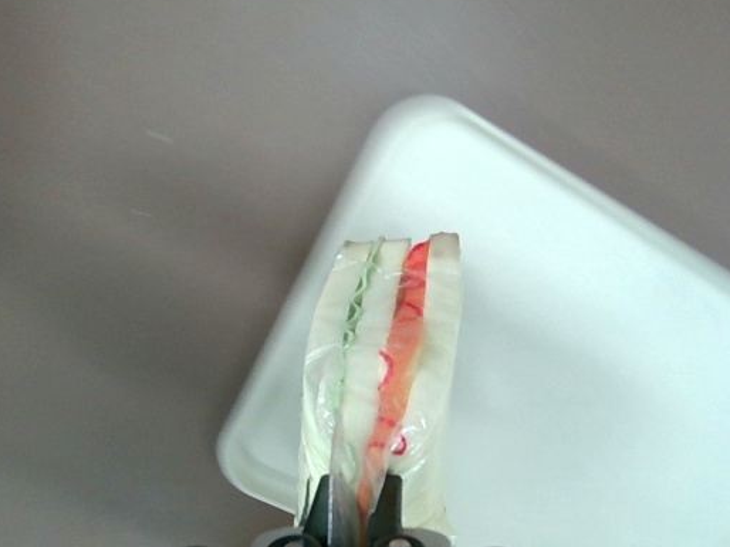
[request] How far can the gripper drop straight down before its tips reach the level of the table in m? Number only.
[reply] 0.175
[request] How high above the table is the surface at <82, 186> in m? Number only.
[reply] 0.000
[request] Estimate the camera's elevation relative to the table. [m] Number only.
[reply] 0.312
